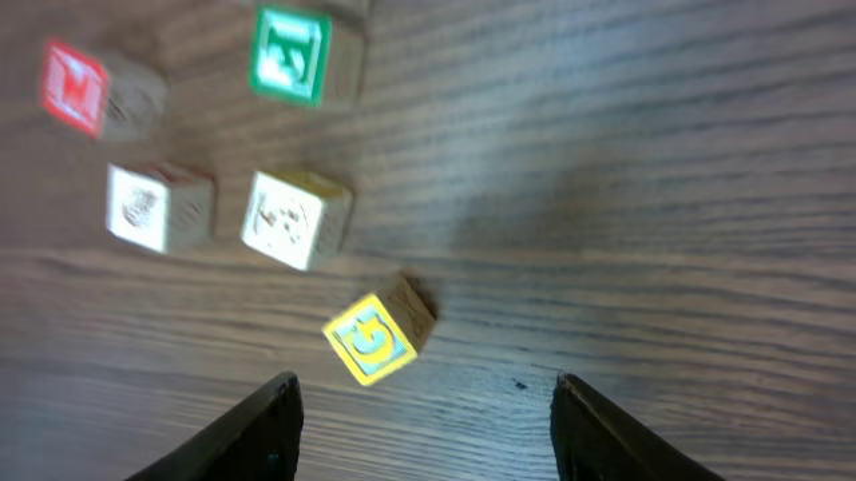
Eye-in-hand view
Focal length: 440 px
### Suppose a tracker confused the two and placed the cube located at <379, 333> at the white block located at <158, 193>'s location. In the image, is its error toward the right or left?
Left.

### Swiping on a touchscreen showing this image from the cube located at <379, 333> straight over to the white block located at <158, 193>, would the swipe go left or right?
Left.

